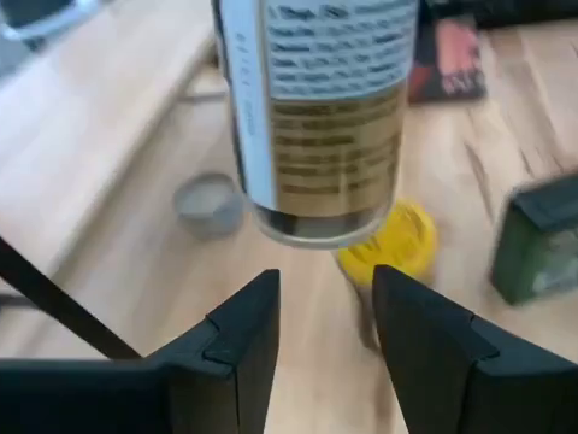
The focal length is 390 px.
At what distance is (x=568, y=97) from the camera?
38.0cm

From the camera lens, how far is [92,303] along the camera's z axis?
0.34 m

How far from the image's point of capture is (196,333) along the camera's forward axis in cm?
6.9

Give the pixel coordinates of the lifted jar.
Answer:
(320, 107)

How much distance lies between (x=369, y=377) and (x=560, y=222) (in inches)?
5.58

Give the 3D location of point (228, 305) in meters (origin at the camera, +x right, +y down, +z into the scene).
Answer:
(-0.013, 0.018, 0.081)

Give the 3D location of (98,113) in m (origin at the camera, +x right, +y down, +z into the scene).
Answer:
(-0.125, -0.068, 0.257)

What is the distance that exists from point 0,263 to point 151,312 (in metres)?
0.19

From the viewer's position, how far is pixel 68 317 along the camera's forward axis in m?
0.17

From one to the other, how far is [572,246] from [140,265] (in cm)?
33.1

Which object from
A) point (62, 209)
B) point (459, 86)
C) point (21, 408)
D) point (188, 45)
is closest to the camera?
point (21, 408)

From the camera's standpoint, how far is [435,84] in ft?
1.41

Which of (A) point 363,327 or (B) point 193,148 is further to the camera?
(B) point 193,148

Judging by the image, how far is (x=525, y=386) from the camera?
1.80 inches

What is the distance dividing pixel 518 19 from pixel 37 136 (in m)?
0.54

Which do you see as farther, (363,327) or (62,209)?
(363,327)

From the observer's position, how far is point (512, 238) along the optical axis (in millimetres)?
223

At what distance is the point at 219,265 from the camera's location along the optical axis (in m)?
0.34
